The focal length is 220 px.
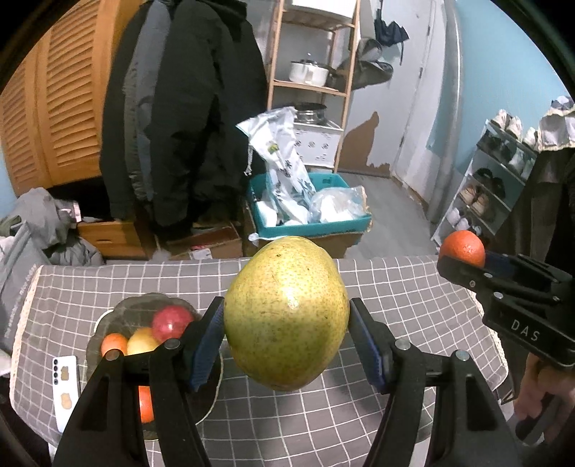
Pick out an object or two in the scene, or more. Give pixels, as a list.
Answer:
- pale shoe rack [492, 187]
- blue wall [503, 72]

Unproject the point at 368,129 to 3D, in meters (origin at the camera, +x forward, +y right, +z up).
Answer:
(1.525, 0.665, 0.917)

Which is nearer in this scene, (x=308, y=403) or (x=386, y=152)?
(x=308, y=403)

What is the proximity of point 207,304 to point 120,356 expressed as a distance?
322 mm

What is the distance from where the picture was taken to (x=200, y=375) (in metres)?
0.068

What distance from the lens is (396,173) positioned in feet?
5.898

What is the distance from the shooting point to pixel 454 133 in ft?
3.446

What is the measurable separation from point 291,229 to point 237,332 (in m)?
0.506

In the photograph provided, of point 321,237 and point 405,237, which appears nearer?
point 321,237

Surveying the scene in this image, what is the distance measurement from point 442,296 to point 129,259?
114.8 centimetres

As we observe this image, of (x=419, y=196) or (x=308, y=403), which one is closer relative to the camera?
(x=308, y=403)

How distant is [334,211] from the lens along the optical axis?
0.662 metres

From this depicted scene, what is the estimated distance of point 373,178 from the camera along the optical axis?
5.899 ft

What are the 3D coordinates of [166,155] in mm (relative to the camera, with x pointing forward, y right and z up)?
(448, -291, 212)

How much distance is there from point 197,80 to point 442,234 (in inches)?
58.81

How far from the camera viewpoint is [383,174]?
1.846 metres

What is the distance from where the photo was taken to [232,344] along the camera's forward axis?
0.291 feet

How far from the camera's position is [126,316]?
11.08 inches
